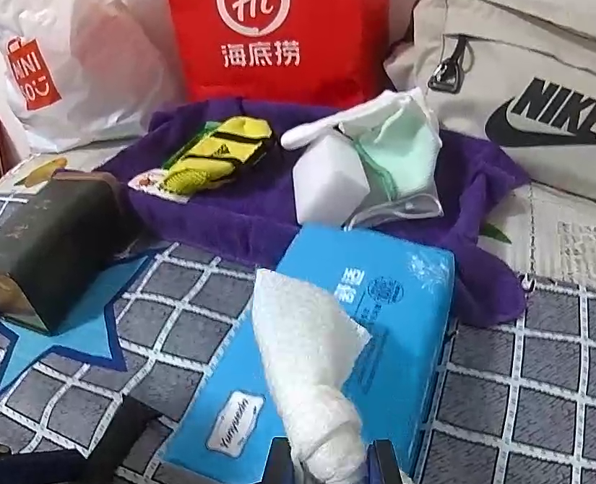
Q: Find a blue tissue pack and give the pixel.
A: <380, 310>
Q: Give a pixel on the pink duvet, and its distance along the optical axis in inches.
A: No pink duvet in view
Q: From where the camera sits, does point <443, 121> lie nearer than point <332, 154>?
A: No
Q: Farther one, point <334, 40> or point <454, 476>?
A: Point <334, 40>
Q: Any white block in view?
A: Yes
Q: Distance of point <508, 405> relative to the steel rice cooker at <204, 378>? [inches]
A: No steel rice cooker in view
